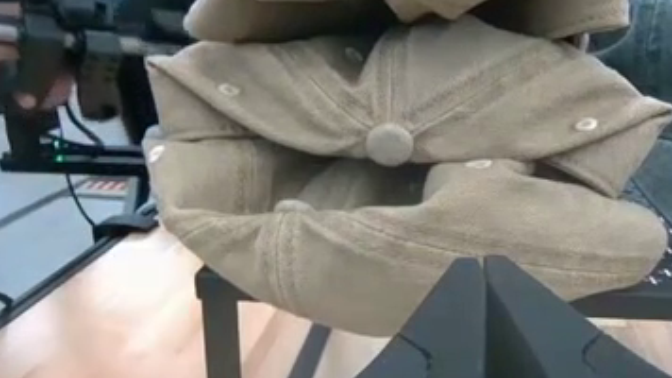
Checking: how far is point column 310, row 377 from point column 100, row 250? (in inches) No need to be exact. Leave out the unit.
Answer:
12
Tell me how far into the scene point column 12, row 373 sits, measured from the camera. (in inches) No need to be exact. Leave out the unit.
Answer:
18
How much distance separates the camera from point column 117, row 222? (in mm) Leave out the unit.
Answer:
690
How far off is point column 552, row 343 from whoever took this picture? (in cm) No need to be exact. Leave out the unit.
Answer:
7
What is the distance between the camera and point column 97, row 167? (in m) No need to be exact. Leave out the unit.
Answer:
0.82
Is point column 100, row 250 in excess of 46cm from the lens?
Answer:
yes
